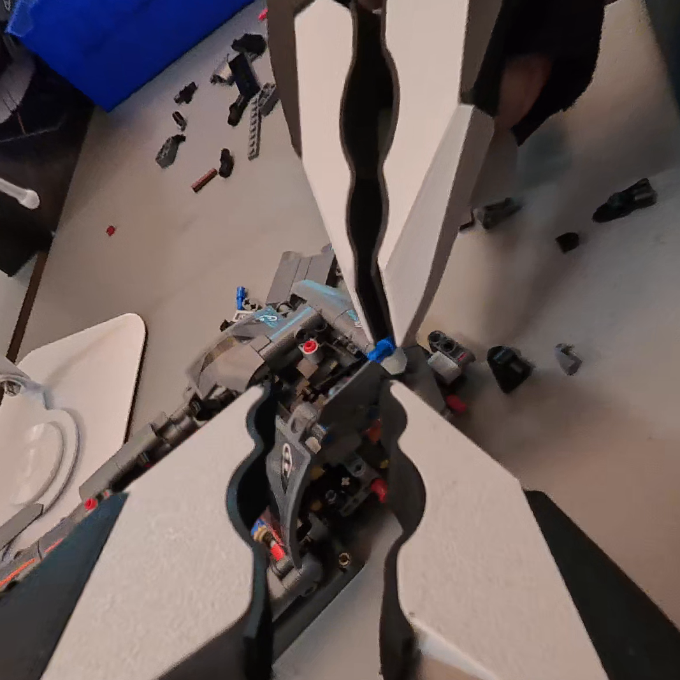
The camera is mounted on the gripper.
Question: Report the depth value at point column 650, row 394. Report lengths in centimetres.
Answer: 19.3 cm

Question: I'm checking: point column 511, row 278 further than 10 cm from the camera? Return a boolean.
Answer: True

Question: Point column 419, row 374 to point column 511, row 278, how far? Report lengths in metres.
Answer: 0.084 m

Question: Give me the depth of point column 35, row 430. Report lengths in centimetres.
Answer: 36.7 cm

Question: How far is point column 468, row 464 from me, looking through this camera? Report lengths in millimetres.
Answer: 97 mm

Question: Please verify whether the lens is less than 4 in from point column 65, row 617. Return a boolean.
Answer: True

